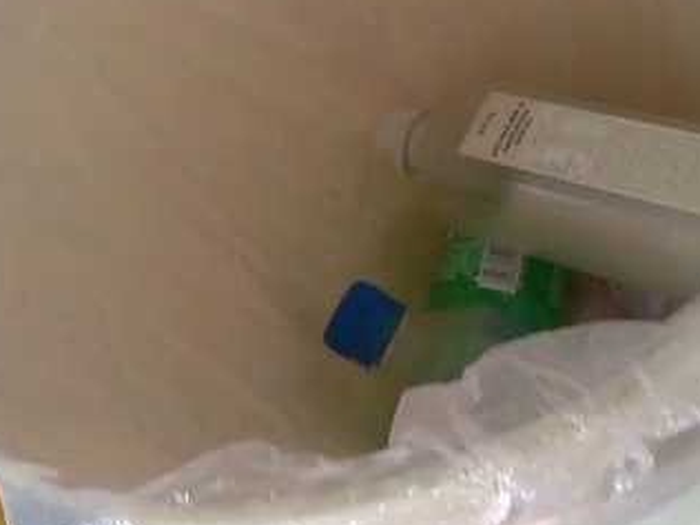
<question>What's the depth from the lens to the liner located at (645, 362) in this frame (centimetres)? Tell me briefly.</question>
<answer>Maybe 10.6 cm.</answer>
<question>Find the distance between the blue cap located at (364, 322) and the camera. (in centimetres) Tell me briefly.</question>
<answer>38.3 cm.</answer>
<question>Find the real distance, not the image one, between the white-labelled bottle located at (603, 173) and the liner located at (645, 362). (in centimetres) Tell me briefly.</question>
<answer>It comes to 22.5 cm.</answer>
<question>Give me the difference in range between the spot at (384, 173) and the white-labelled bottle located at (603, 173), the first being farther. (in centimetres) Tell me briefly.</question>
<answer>Depth difference is 7.8 cm.</answer>
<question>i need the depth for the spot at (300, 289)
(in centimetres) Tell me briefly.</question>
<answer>Around 36.5 cm.</answer>
